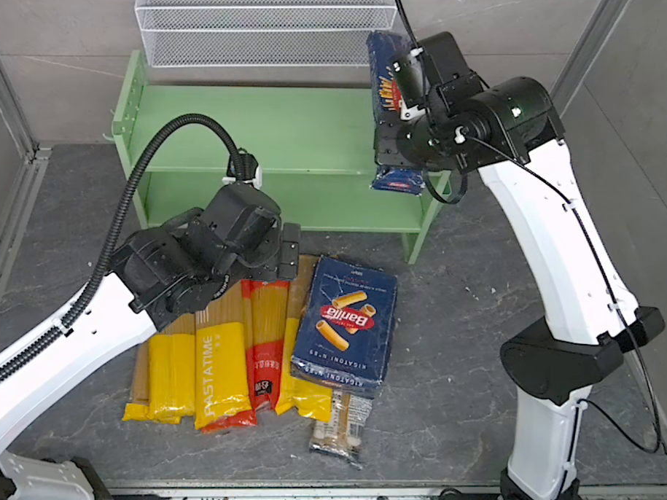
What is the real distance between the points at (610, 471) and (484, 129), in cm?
67.3
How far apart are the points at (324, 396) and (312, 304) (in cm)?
14.2
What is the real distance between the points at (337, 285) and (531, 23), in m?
0.640
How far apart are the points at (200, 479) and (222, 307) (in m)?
0.260
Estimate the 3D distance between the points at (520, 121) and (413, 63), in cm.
12.1
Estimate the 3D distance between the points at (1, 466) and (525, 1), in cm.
108.6
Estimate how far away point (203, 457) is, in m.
0.812
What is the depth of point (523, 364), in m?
0.534
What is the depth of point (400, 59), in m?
0.539
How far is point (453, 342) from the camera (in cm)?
92.9
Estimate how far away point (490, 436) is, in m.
0.835
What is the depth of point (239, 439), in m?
0.823
